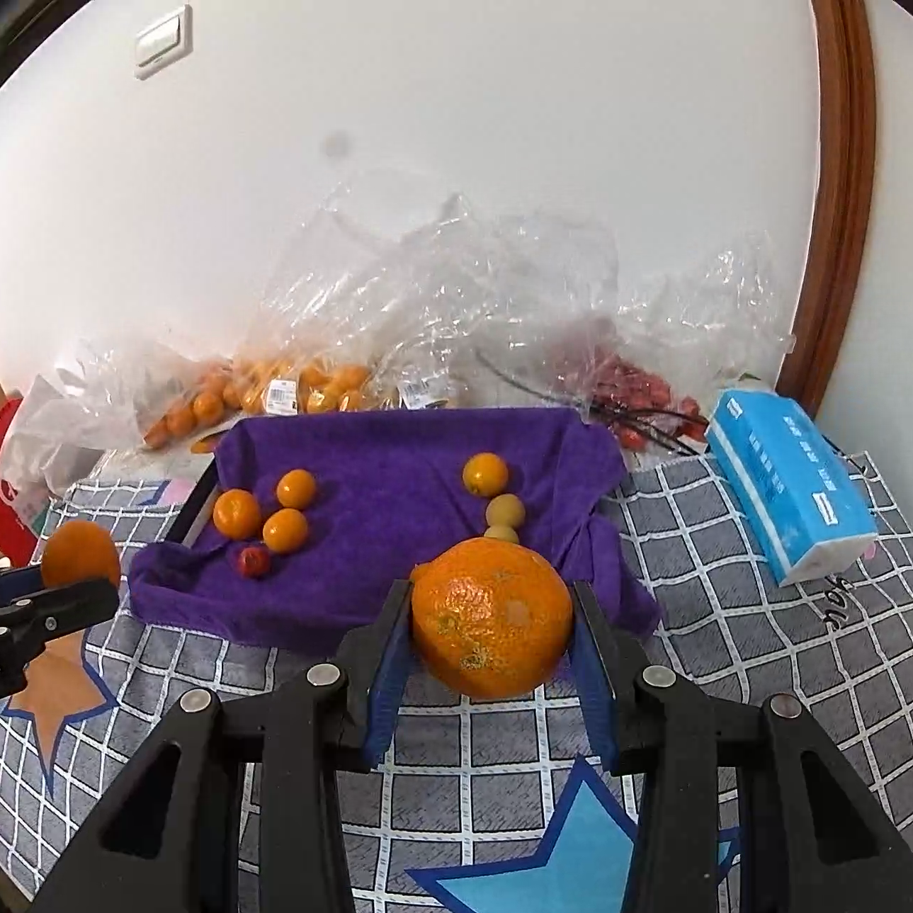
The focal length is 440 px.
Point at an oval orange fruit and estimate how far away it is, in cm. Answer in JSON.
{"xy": [492, 608], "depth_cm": 9.6}
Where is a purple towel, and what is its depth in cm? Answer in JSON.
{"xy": [394, 503], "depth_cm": 33.7}
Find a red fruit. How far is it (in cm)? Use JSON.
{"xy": [253, 564], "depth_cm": 27.5}
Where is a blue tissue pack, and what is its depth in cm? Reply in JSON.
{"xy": [811, 523], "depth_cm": 22.8}
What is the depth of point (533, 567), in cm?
10.6
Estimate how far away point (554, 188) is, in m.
0.378
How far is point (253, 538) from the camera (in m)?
0.311
